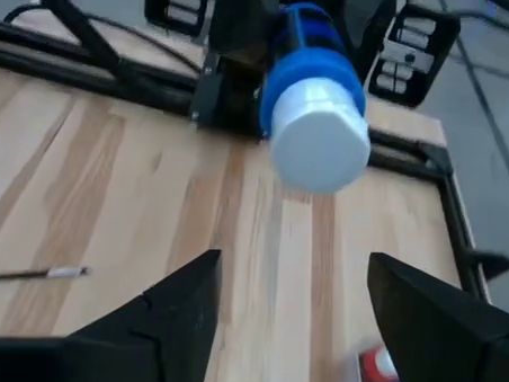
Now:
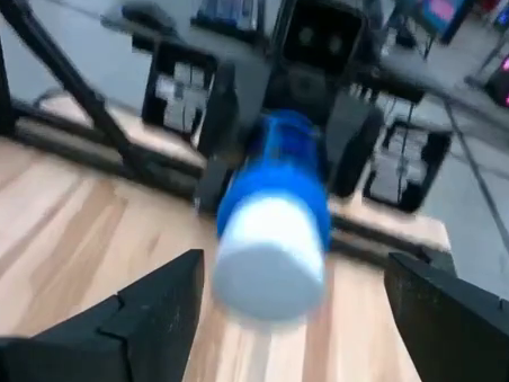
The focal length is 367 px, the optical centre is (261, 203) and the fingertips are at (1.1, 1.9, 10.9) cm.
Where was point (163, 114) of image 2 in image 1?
[164, 9]
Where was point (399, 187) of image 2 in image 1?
[404, 79]
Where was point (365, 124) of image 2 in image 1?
[379, 7]
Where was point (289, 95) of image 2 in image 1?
out of view
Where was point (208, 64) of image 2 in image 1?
out of view
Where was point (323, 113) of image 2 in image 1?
[336, 1]
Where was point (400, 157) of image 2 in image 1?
[407, 45]
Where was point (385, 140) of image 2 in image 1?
[394, 27]
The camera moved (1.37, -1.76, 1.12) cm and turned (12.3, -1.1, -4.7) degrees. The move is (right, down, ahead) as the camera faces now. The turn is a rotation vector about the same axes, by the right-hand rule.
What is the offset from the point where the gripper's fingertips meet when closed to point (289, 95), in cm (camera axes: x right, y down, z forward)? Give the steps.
Match in image 1: out of view, so can't triangulate
Depth by eye ≈ 21.4 cm
Right of the camera = (x − centre x) × depth ÷ focal length = (289 − 261) × 21.4 ÷ 367 = 1.6 cm
Down from the camera = (y − centre y) × depth ÷ focal length = (95 − 203) × 21.4 ÷ 367 = -6.3 cm
Offset = (right, down, depth) − fingertips = (1.6, -6.3, 21.4) − (1.1, 1.9, 10.9) = (0.5, -8.2, 10.5) cm
Between the fingers? no
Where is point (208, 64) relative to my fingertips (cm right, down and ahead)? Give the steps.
Match in image 1: out of view, so can't triangulate
Depth by eye ≈ 22.1 cm
Right of the camera = (x − centre x) × depth ÷ focal length = (208 − 261) × 22.1 ÷ 367 = -3.2 cm
Down from the camera = (y − centre y) × depth ÷ focal length = (64 − 203) × 22.1 ÷ 367 = -8.4 cm
Offset = (right, down, depth) − fingertips = (-3.2, -8.4, 22.1) − (1.1, 1.9, 10.9) = (-4.3, -10.3, 11.2) cm
Between the fingers? no
